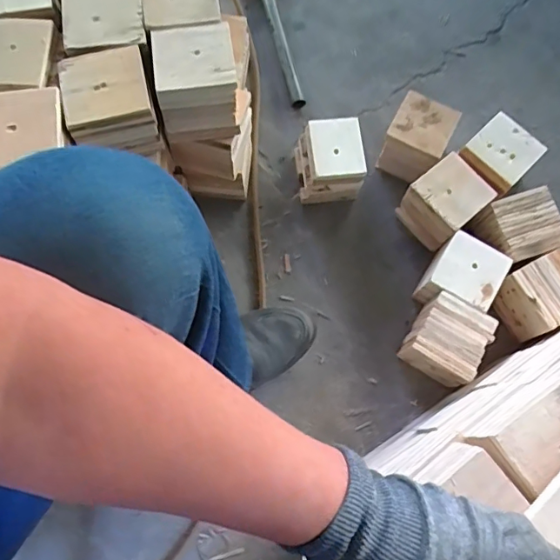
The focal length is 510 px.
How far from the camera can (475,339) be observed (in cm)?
68.6

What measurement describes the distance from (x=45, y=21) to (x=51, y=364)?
581 millimetres

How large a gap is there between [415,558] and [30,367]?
0.818ft

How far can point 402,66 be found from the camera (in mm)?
967

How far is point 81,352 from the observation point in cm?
22.3

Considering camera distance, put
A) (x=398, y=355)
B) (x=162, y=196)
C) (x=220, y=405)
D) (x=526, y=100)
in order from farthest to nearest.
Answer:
(x=526, y=100)
(x=398, y=355)
(x=162, y=196)
(x=220, y=405)

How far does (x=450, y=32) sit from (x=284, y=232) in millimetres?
534

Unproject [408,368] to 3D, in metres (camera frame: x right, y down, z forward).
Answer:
(0.192, 0.132, 0.767)

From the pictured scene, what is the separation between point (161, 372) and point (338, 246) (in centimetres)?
59.8

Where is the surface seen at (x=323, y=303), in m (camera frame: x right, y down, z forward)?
(0.068, 0.037, 0.798)

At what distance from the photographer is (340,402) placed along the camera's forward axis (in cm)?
74.9

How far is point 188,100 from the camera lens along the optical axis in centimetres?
59.6

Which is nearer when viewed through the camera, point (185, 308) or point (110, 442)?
point (110, 442)

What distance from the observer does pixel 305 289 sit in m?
0.801

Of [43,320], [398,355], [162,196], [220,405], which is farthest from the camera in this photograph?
[398,355]

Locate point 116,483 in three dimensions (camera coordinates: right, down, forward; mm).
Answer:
(-78, 97, 245)

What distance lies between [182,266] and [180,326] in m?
0.044

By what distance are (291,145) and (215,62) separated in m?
0.328

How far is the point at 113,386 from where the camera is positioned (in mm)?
229

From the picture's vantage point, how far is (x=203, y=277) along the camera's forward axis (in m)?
0.333

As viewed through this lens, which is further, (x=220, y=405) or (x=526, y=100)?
(x=526, y=100)

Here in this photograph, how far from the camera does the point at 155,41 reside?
0.625 m

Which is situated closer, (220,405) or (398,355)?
(220,405)
